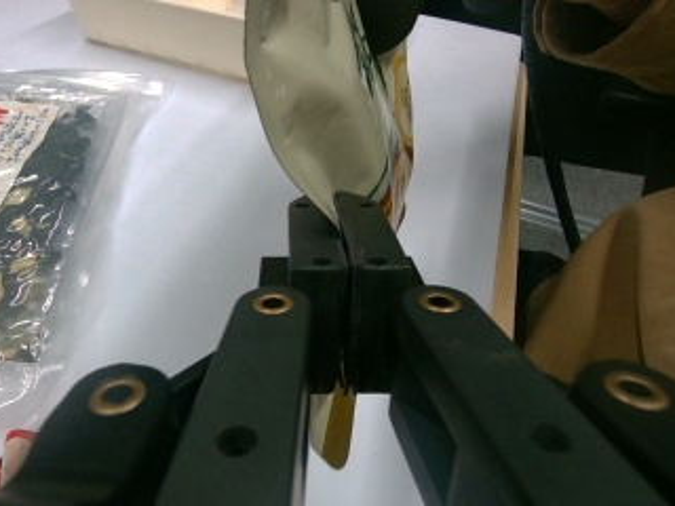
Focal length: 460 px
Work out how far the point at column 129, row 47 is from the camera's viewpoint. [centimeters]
36.6 centimeters

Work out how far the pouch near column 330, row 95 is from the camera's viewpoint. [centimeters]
10.9 centimeters

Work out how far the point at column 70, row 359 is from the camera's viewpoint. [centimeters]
18.0 centimeters

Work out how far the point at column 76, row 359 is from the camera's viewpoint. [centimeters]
18.0 centimeters

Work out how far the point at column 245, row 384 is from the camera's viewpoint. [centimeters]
6.1 centimeters

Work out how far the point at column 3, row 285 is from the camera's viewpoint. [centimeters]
18.1 centimeters

